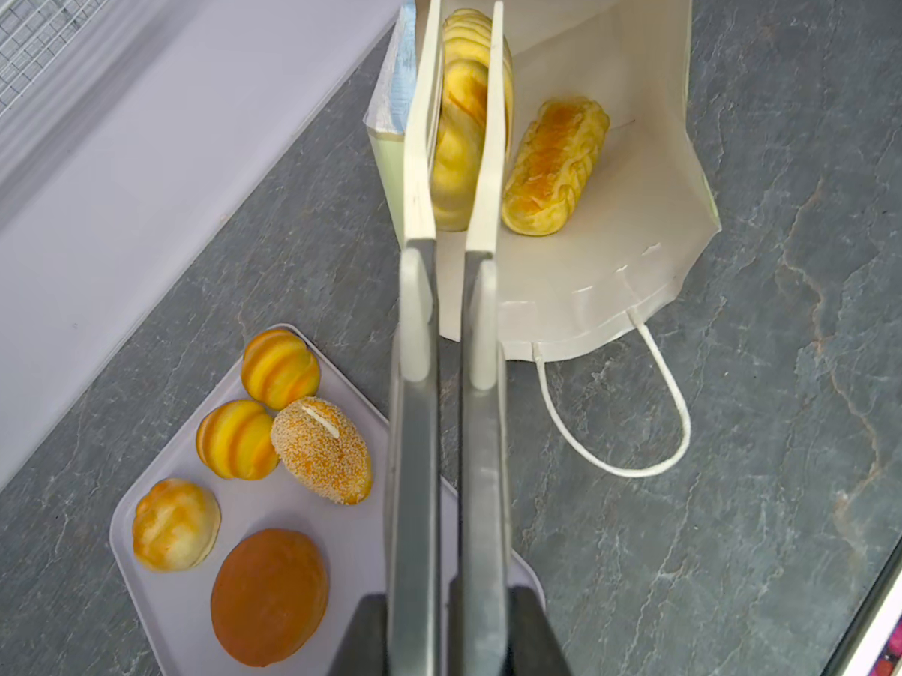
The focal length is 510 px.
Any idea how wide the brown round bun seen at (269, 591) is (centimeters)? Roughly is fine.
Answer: 9
